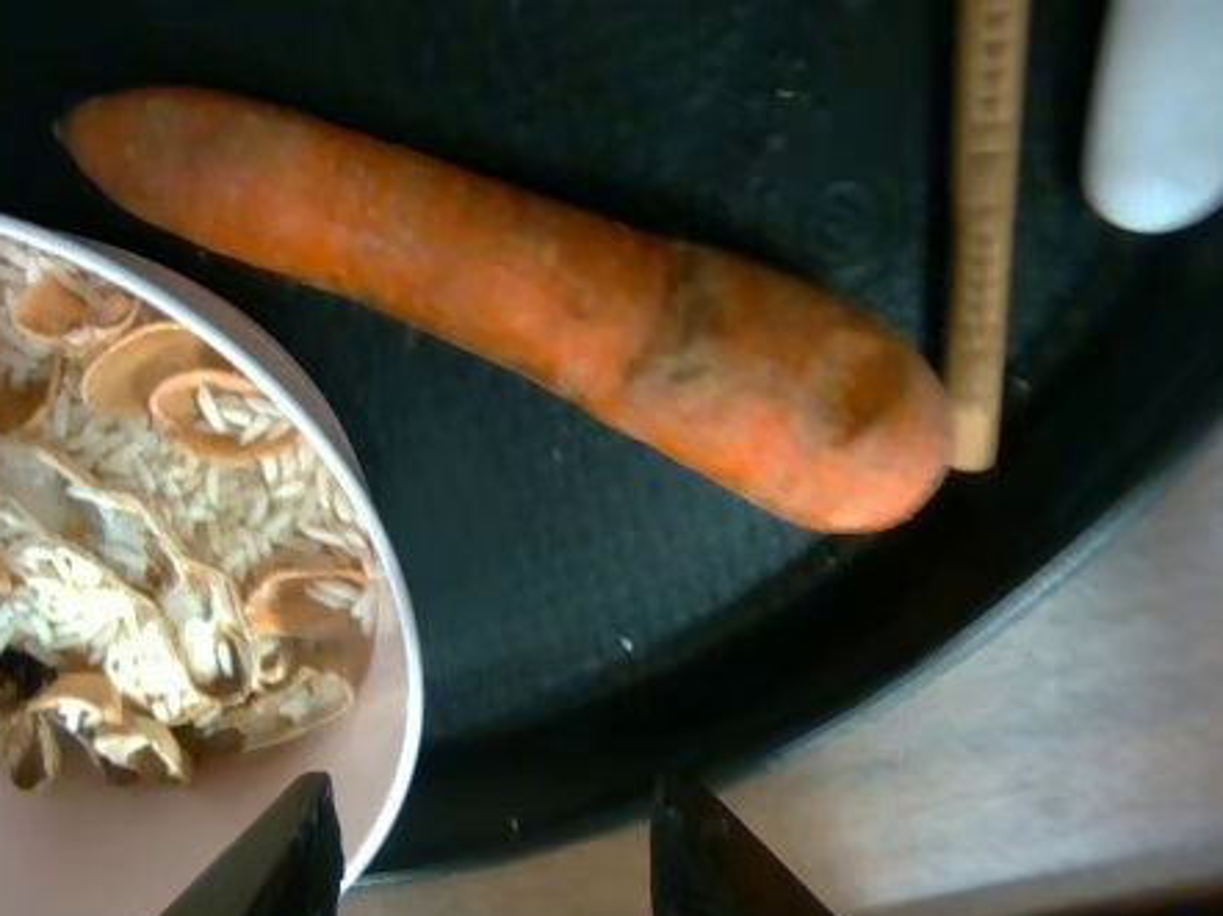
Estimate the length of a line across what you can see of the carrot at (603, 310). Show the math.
Physical size ~ 11.9 cm
Opposite edges: (133, 92), (943, 469)
Apparent size = sqrt((943 - 133)**2 + (469 - 92)**2) = 893 px
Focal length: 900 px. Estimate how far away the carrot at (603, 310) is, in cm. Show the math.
Depth = focal length * physical size / apparent size = 900 * 11.9 / 893 = 12.0 cm
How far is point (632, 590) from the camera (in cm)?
16.5
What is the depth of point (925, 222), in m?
0.137
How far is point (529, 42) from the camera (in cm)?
12.6
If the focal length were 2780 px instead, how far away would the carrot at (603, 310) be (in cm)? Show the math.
Depth = focal length * physical size / apparent size = 2780 * 11.9 / 893 = 37.0 cm
